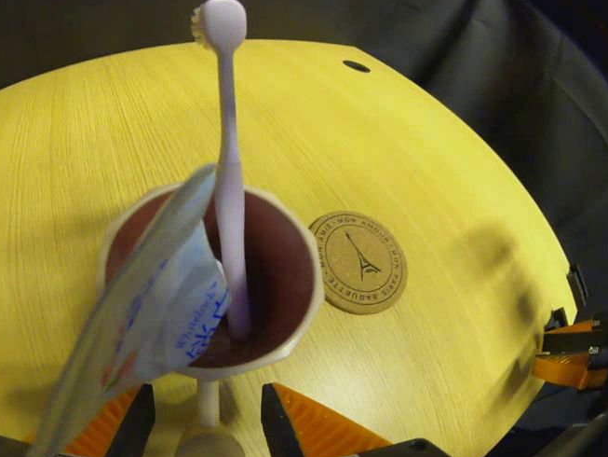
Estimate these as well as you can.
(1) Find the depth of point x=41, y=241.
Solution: Looks like 0.150 metres.
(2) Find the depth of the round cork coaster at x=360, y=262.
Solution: Looks like 0.231 metres.
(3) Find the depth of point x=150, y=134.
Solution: Looks like 0.242 metres.
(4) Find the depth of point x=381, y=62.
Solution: Looks like 0.583 metres.
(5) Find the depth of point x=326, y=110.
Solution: Looks like 0.354 metres.
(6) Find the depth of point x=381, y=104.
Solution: Looks like 0.412 metres.
